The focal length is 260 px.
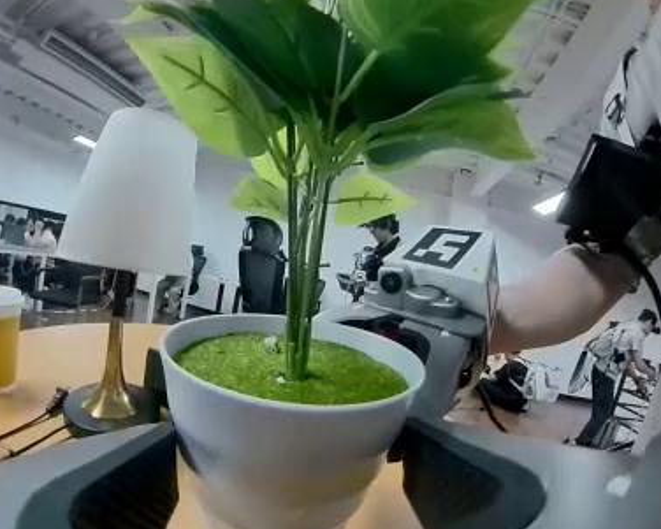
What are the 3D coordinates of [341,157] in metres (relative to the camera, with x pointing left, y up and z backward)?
(-0.006, 0.047, -0.115)

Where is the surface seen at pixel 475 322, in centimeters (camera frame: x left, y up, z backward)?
(-10.1, -3.8, -17.4)

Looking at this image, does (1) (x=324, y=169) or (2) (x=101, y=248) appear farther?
(2) (x=101, y=248)

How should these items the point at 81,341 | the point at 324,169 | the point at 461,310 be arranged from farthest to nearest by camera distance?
the point at 81,341, the point at 461,310, the point at 324,169

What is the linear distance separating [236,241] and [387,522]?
441.7 cm

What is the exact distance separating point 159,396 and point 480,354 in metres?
0.414

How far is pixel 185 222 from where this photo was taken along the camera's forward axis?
0.276 meters

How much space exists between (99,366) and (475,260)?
2.004 ft

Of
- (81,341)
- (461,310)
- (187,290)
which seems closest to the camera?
(461,310)

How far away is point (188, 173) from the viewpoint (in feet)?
0.924

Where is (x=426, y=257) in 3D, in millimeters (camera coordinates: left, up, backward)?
(-79, 6, -218)

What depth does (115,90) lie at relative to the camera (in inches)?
83.36

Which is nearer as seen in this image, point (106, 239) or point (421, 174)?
point (106, 239)

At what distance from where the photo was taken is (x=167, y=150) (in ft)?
0.799

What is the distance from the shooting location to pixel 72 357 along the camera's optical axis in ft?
1.176

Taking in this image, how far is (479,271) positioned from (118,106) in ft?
13.262

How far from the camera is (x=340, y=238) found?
13.800ft

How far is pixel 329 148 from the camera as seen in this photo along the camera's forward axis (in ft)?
0.375

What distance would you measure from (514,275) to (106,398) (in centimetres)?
496.8

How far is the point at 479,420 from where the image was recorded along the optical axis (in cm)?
240.9

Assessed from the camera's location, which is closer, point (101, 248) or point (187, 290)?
point (101, 248)

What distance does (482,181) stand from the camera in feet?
10.969

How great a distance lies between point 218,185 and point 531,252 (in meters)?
5.356
